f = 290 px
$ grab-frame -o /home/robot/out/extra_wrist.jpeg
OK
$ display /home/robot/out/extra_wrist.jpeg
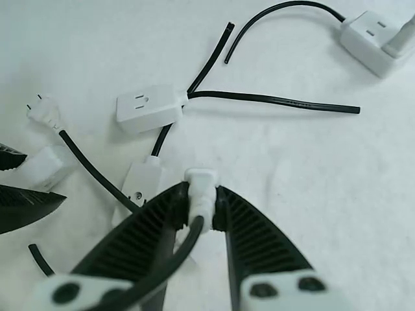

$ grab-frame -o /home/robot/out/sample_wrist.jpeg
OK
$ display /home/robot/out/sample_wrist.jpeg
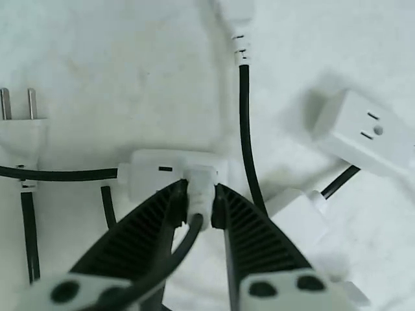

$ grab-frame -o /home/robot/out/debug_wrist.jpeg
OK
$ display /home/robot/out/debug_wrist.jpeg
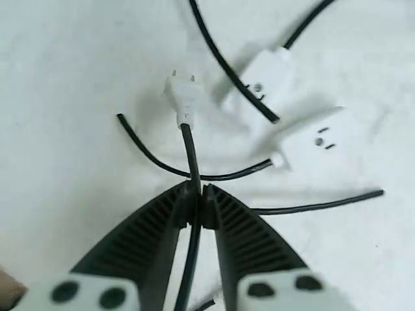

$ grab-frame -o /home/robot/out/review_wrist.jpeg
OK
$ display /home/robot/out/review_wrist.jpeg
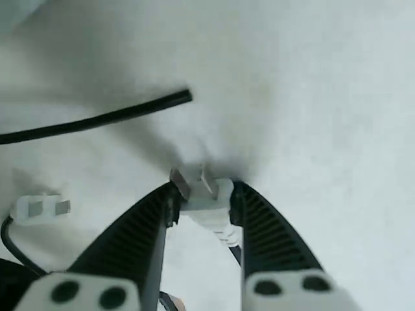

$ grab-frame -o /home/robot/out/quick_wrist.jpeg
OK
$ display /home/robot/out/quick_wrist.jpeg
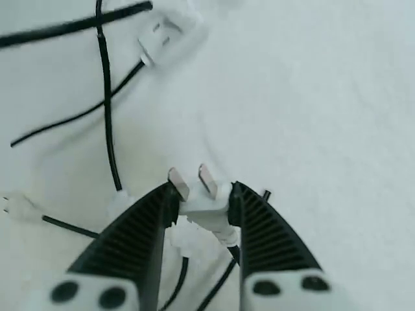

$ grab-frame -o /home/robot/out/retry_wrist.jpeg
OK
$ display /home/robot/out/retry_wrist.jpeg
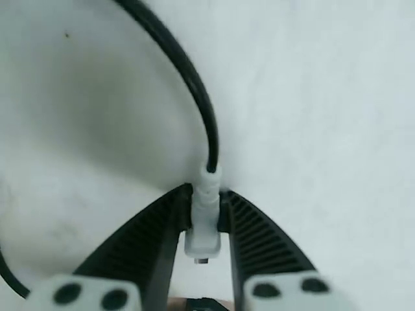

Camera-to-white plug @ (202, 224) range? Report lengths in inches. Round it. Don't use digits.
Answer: Five inches
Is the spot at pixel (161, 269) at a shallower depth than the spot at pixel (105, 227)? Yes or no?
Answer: Yes
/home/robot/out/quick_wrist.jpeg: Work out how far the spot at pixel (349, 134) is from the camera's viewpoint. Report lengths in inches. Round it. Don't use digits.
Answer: Eight inches
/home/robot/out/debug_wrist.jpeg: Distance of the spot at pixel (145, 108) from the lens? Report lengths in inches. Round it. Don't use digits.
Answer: Nine inches
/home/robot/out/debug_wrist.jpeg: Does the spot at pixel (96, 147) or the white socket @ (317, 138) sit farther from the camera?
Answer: The spot at pixel (96, 147)
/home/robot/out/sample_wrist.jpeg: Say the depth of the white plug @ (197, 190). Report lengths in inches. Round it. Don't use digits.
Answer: Five inches
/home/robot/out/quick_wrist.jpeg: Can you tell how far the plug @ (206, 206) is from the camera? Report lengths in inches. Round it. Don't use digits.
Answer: Five inches
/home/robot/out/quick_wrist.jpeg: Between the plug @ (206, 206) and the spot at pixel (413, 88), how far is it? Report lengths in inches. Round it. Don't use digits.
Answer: Six inches
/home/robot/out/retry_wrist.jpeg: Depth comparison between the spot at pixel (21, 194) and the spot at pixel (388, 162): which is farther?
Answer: The spot at pixel (21, 194)
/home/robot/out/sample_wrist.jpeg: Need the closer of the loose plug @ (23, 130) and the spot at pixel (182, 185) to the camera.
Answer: The spot at pixel (182, 185)
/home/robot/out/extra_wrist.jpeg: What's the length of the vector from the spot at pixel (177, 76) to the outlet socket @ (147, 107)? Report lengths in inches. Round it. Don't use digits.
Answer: Two inches
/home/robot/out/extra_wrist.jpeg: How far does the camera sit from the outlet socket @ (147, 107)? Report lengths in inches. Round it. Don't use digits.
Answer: Nine inches
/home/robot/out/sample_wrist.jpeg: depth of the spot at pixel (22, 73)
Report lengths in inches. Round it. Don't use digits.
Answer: Six inches
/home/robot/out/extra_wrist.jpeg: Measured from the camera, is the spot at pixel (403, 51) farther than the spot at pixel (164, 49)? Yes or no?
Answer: No
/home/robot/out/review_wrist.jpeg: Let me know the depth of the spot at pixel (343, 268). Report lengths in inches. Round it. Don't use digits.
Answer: Six inches
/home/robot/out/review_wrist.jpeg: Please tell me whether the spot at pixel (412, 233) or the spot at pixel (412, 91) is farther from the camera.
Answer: The spot at pixel (412, 233)
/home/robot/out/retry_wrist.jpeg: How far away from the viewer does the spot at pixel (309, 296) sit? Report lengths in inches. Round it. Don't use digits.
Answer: Three inches
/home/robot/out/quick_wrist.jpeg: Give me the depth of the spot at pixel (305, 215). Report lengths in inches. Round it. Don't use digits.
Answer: Nine inches
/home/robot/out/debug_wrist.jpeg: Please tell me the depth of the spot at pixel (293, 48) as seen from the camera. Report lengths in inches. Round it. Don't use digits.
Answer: Eight inches
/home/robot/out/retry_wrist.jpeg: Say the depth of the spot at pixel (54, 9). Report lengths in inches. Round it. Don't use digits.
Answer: Three inches
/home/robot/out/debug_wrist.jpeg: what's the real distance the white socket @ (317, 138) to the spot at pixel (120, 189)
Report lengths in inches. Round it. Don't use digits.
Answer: Six inches
